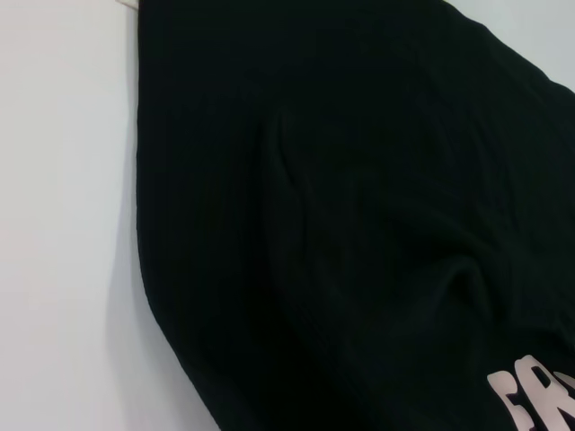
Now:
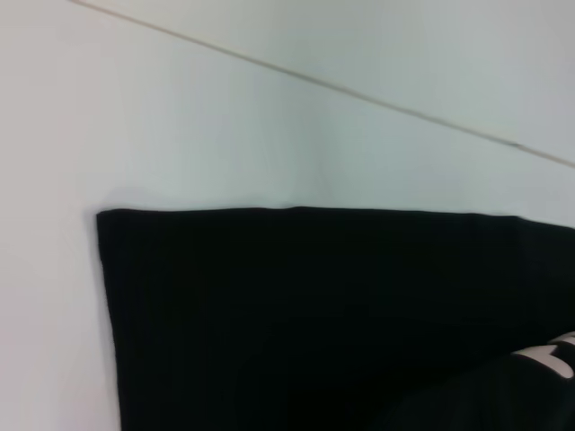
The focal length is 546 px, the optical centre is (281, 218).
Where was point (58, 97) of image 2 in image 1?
[114, 98]
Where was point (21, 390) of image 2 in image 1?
[44, 412]
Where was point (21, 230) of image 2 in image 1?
[62, 230]
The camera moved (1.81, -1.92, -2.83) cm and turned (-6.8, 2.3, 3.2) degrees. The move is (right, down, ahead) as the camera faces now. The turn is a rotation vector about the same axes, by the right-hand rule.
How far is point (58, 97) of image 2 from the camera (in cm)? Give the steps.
In image 1: (114, 98)
Lens distortion: small
With the camera's turn undone = (114, 98) rotated by (6.8, -2.3, -3.2) degrees = (75, 37)
Parallax in y = 37 − 97 = -60 px
Pixels from centre = 37 − 218 = -181 px
Depth = (focal length × move down − pixels from centre × move ahead) / parallax = (546 × (-1.92) − (-181) × (-2.83)) / (-60) = (-1048.32 − 512.23) / (-60) = -1560.55 / (-60) = 26.0 cm
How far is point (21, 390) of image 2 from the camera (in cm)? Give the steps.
In image 1: (44, 412)
Lens distortion: small
With the camera's turn undone = (44, 412) rotated by (6.8, -2.3, -3.2) degrees = (36, 358)
Parallax in y = 358 − 390 = -32 px
Pixels from centre = 358 − 218 = 140 px
Depth = (focal length × move down − pixels from centre × move ahead) / parallax = (546 × (-1.92) − 140 × (-2.83)) / (-32) = (-1048.32 − (-396.2)) / (-32) = -652.12 / (-32) = 20.4 cm
